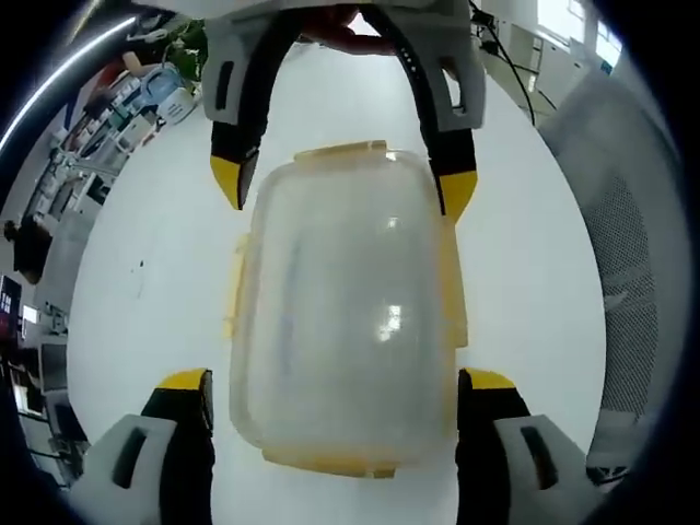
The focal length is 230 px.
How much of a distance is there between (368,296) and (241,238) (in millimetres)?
144

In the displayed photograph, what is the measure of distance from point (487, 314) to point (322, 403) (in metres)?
0.138

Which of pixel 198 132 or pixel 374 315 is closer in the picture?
pixel 374 315

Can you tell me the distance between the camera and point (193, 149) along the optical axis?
0.343 meters

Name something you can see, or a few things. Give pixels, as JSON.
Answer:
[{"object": "white bench", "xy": [131, 284]}]

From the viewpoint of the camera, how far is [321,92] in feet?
1.014

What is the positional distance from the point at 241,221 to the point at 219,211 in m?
0.046

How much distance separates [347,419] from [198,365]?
0.505ft

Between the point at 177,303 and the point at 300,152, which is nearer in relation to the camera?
the point at 177,303

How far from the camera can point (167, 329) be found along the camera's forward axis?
20.3cm

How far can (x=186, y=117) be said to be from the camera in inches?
18.30

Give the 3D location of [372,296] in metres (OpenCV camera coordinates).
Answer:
(0.020, 0.023, 0.164)

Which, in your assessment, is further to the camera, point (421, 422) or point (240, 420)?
point (240, 420)

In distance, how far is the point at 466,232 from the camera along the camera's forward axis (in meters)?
0.176

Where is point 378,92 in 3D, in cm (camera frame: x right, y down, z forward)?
(5.2, -26.3, 27.9)

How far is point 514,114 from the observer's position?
0.724 feet

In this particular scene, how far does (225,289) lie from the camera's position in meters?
0.203

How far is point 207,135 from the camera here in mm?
349
